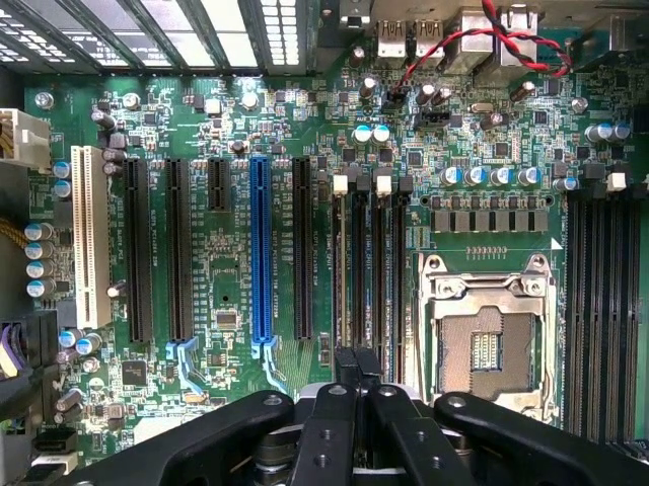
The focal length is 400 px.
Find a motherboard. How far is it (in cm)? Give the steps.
Pixel: (250, 227)
Opposite edges: (51, 267), (573, 225)
Apparent size = √((573 - 51)² + (267 - 225)²) = 524 px
True size ≈ 26.8 cm
Depth = focal length · true size / apparent size = 400 · 26.8 / 524 = 20.5 cm
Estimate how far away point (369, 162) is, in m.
0.203
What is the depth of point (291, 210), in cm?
20.2
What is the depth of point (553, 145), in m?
0.207
